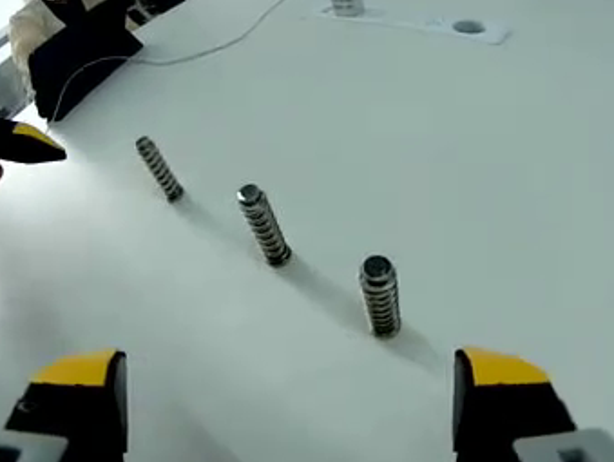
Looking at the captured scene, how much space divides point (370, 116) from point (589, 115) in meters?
0.191

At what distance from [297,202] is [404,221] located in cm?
7.4

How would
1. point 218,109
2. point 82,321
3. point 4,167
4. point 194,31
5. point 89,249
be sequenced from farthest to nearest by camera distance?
point 194,31
point 4,167
point 218,109
point 89,249
point 82,321

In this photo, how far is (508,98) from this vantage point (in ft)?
0.899

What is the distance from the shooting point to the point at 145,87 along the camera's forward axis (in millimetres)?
457

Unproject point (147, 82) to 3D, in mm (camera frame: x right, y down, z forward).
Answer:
(-221, -200, 464)

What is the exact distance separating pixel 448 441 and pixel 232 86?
1.248 ft

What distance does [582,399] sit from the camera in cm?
13.4

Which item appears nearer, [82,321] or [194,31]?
[82,321]

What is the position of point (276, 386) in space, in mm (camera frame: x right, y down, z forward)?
(-15, 79, 181)

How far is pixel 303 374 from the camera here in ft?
0.600

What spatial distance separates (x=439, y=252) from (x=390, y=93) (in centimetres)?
17.0

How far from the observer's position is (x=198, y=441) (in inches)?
6.62

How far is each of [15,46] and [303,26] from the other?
0.914 metres

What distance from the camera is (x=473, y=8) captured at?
1.303ft

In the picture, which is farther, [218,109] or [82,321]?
[218,109]

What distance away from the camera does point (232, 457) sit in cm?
16.0

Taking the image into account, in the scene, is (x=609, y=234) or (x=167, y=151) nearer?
(x=609, y=234)

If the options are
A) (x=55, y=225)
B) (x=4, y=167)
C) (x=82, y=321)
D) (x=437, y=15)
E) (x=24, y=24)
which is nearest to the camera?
(x=82, y=321)

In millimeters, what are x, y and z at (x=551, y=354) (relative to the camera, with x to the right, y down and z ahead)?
(119, 65, 153)

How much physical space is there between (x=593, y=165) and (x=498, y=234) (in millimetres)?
101

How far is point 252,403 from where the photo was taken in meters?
0.178

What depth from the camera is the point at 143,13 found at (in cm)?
199.1
